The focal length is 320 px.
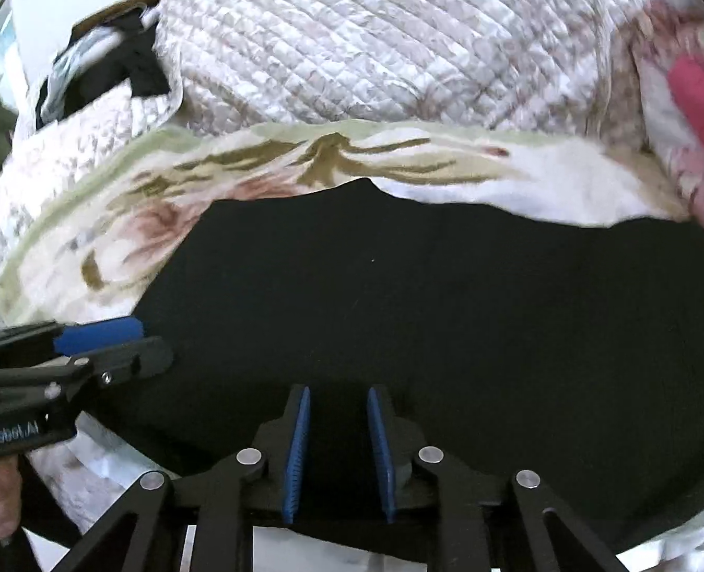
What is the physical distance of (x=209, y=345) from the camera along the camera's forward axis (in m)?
0.148

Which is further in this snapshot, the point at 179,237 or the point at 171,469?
the point at 179,237

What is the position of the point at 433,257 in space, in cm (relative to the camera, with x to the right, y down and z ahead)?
(4.5, -1.6, 17.3)

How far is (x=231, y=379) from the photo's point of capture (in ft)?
0.435

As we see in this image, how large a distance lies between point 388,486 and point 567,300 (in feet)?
0.412

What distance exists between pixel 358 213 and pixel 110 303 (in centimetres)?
20.8

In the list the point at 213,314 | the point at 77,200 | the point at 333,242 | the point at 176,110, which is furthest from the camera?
the point at 176,110

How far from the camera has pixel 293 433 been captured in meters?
0.084

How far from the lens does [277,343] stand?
0.144 meters

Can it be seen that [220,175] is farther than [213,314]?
Yes

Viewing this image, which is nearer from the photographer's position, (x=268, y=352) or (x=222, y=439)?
(x=222, y=439)

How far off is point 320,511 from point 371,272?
11.9cm

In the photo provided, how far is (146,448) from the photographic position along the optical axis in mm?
109

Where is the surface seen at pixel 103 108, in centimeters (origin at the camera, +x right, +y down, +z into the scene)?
(-45.1, -34.6, 39.2)

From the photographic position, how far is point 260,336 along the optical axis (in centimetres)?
14.9

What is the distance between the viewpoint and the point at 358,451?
0.350ft

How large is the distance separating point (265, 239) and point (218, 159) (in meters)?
0.266

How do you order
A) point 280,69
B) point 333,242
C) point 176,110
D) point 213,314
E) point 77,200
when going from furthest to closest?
point 176,110 > point 280,69 > point 77,200 > point 333,242 > point 213,314

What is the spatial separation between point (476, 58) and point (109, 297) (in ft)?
1.738

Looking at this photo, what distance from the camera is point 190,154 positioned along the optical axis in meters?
0.390

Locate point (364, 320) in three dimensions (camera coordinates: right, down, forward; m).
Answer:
(0.006, 0.016, 0.149)

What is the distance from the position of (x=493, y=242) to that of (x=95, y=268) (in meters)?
0.354

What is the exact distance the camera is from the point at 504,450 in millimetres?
96
